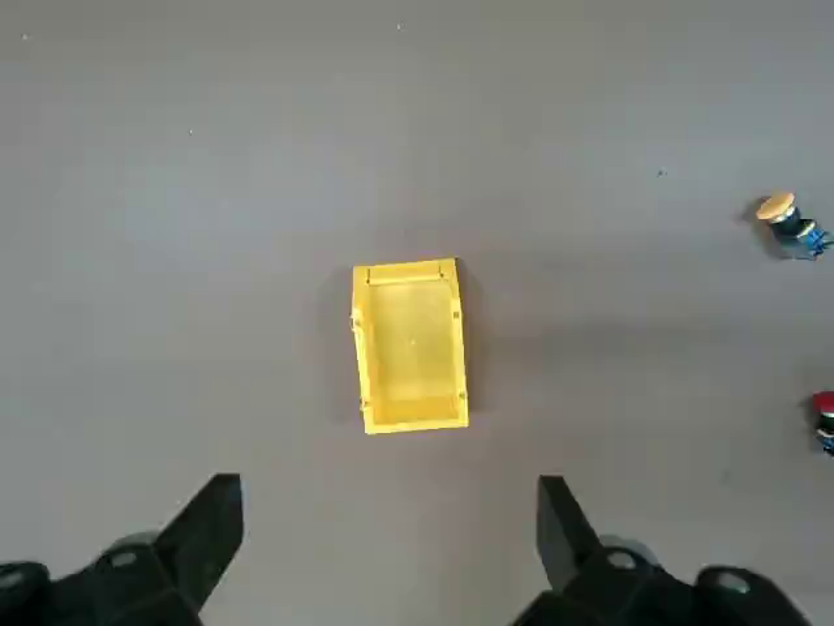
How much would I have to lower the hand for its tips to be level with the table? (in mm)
451

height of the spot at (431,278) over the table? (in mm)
28

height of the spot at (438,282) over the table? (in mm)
26

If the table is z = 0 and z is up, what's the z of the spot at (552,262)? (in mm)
0

